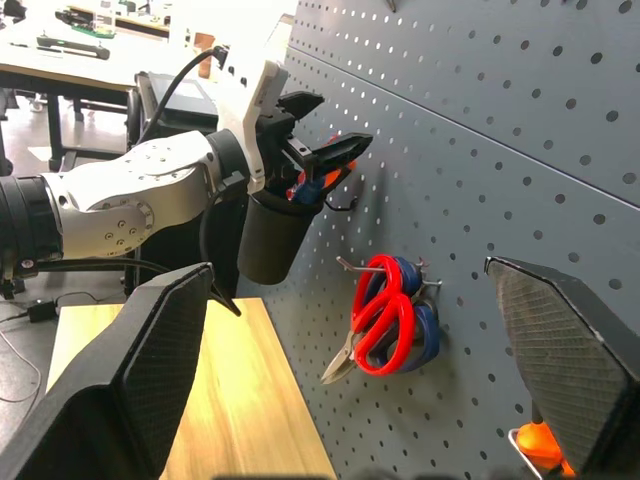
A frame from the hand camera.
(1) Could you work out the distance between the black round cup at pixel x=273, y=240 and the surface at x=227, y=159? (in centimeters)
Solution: 10.6 centimeters
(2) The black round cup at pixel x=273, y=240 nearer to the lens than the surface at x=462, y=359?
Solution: no
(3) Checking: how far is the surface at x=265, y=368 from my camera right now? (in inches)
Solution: 21.6 inches
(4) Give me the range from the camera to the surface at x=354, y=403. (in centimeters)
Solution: 40.0 centimeters
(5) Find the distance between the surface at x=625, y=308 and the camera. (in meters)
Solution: 0.184 meters
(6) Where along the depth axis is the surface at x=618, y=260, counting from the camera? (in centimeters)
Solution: 18.8 centimeters
